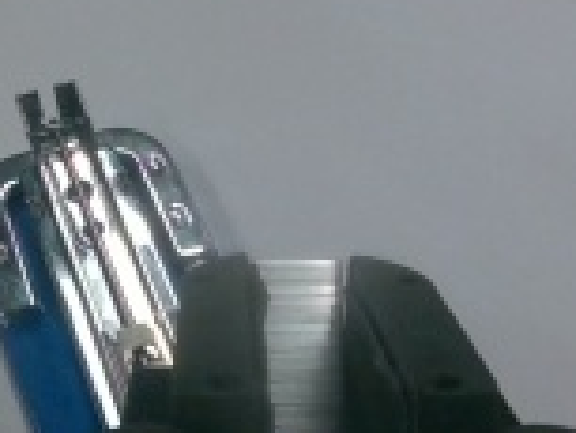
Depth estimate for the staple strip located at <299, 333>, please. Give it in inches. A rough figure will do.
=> Approximately 4 in.
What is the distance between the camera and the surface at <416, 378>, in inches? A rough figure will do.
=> Approximately 3 in.
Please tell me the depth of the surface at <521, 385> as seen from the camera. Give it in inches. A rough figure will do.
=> Approximately 8 in.
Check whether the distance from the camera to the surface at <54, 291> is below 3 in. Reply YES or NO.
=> NO.
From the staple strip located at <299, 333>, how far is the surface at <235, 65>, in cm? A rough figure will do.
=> Approximately 17 cm.
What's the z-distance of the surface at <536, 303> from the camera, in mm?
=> Approximately 211 mm.
